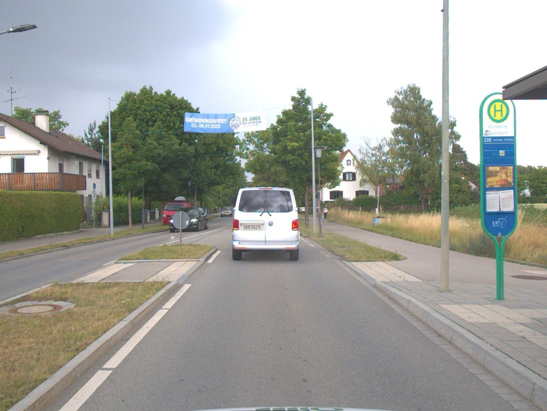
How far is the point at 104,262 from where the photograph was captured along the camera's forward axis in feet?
50.7

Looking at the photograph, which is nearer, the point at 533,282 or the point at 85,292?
the point at 85,292

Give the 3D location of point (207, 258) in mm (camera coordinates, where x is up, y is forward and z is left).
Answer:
(-1399, 15270, 1828)

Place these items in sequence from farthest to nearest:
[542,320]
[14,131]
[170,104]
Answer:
[170,104] > [14,131] > [542,320]

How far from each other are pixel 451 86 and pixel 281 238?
254 inches

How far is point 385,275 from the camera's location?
11.9 metres

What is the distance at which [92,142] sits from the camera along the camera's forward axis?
2335 inches

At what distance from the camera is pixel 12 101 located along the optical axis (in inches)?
1877

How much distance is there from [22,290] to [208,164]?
4740 cm

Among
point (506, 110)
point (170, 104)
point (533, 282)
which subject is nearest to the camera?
point (506, 110)

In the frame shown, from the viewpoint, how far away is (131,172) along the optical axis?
3214 centimetres

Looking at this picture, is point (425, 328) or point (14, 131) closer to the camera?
point (425, 328)

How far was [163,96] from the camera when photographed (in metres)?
55.9

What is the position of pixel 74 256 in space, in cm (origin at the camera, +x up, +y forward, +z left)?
(-161, 1837, 662)

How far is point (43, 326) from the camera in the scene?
684cm

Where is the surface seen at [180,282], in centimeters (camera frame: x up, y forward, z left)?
(-144, 1097, 185)

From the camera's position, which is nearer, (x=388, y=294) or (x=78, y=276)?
(x=388, y=294)

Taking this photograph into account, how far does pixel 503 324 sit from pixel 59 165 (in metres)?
43.6

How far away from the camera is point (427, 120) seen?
75.5 metres

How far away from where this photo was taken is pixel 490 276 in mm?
11385

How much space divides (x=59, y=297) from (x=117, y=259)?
24.6 ft

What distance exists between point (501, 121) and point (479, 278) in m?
4.01

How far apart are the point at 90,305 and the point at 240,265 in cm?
626
